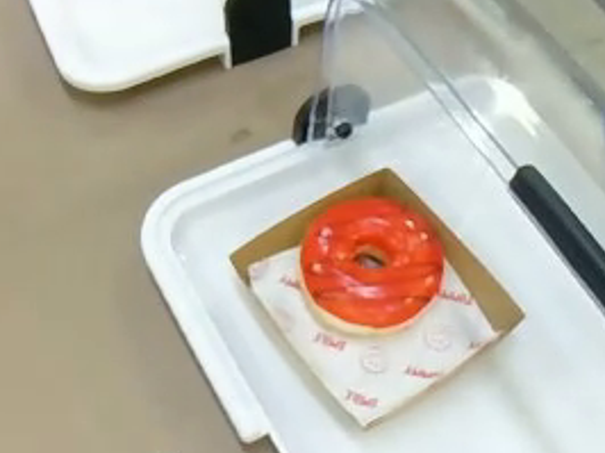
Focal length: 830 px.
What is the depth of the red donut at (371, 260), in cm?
51.8
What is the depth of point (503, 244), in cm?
56.3
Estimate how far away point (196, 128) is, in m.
0.592
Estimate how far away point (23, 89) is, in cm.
59.3
